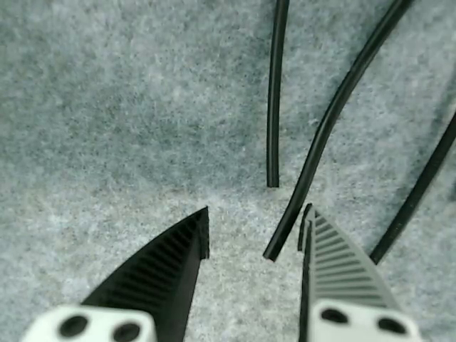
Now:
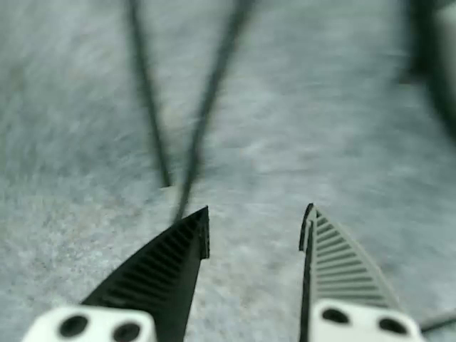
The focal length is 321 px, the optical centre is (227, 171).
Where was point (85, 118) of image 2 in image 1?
[190, 87]
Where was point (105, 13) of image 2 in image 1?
out of view
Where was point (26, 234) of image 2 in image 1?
[66, 198]
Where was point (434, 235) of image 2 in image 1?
out of view
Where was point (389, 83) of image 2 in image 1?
out of view
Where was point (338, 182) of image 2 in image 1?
[429, 227]
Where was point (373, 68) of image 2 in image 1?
out of view
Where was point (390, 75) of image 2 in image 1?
out of view
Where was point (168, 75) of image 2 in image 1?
[300, 67]
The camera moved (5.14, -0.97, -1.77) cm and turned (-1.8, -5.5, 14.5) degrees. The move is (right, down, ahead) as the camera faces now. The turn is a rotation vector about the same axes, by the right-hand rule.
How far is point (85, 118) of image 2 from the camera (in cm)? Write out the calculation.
Match in image 1: (190, 87)
Lens distortion: small
Corrected for the turn = (190, 87) rotated by (1.8, 5.5, -14.5) degrees = (199, 85)
Shift in x = 199 - 85 = 114 px
Pixels from centre = 199 - 227 = -28 px
Depth = (focal length * move right - pixels from centre * move ahead) / shift = (321 * 5.14 - (-28) * (-1.77)) / 114 = (1649.94 - 49.56) / 114 = 1600.38 / 114 = 14.0 cm
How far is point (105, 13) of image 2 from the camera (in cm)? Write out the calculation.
Match in image 1: out of view, so can't triangulate
Estimated depth ~ 12.4 cm
